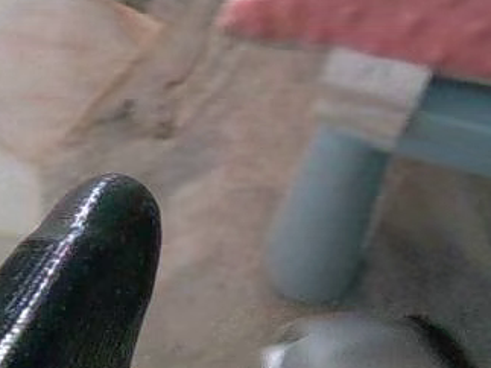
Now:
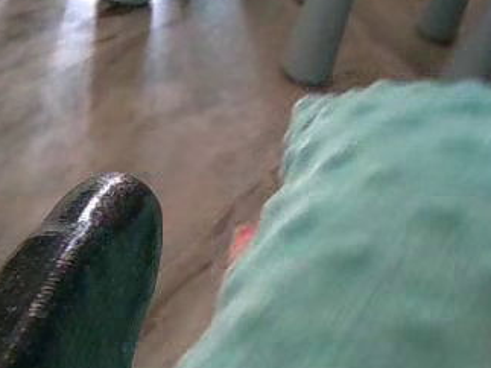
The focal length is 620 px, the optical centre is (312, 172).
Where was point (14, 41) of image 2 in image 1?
out of view
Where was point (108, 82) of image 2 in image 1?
out of view
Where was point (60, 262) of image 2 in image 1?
on the gripper
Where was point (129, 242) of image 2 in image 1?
on the gripper
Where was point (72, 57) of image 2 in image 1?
out of view
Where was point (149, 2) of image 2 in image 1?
out of view
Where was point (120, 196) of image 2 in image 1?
on the gripper
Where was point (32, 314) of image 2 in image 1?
on the gripper
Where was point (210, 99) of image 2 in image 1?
out of view
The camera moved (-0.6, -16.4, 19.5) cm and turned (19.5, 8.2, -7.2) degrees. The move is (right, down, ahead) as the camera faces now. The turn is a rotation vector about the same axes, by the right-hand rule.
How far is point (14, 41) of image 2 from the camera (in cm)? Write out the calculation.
In image 1: out of view, so can't triangulate
Depth by eye ≈ 87.6 cm
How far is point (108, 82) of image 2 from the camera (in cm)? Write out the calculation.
In image 1: out of view, so can't triangulate
Depth by eye ≈ 86.6 cm
